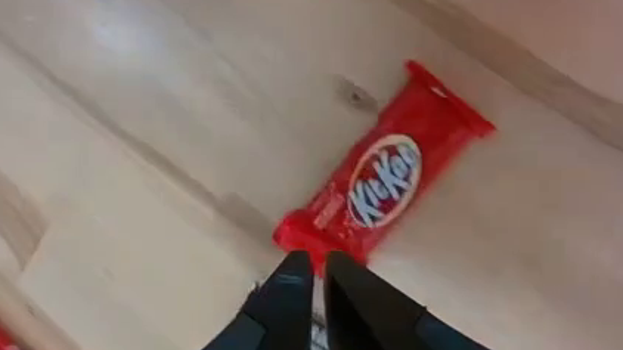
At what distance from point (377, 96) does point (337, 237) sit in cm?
5.6

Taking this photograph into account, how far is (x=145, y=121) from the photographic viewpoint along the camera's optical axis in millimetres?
209

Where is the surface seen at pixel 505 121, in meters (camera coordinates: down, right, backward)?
(-0.019, 0.069, -0.178)

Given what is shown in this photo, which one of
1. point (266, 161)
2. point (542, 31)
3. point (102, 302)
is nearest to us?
point (542, 31)

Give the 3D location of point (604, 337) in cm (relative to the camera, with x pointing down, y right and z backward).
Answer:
(5.8, 10.4, -17.4)

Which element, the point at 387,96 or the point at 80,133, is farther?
the point at 80,133

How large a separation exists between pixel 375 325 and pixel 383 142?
11.4 centimetres

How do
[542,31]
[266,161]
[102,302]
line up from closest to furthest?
[542,31] → [266,161] → [102,302]

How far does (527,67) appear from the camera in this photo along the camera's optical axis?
0.17 m

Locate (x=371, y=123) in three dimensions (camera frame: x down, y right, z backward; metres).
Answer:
(-0.020, 0.023, -0.188)

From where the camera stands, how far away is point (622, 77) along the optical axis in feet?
0.55

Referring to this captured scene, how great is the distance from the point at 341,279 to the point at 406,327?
0.067 feet

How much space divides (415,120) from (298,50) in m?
0.05

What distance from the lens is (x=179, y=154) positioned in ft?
0.68

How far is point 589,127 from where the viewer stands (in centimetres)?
17.2

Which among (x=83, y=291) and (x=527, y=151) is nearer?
(x=527, y=151)

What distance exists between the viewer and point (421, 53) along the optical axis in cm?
18.3

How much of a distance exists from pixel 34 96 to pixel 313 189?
0.466ft

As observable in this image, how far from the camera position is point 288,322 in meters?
0.07

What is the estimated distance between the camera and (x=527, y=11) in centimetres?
17.4

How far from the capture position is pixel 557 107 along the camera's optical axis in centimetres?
17.4

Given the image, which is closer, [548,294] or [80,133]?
[548,294]

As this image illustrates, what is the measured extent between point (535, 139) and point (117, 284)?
18.6 cm
